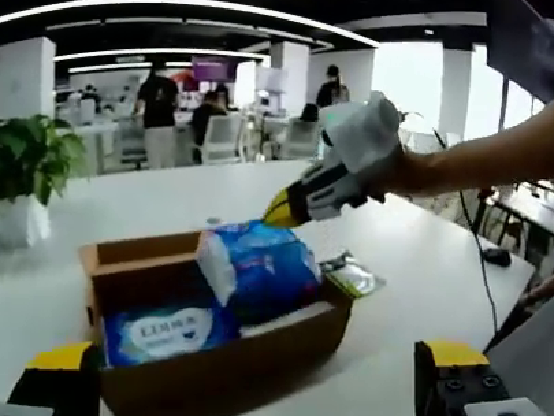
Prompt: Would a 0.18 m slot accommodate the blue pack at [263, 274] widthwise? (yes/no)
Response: yes

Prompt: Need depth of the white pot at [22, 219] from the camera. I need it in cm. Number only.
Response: 48.5

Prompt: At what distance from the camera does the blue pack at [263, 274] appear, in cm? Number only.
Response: 30.5

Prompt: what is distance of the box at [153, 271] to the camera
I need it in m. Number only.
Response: 0.356

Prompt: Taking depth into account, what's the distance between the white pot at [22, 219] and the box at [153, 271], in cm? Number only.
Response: 41.3

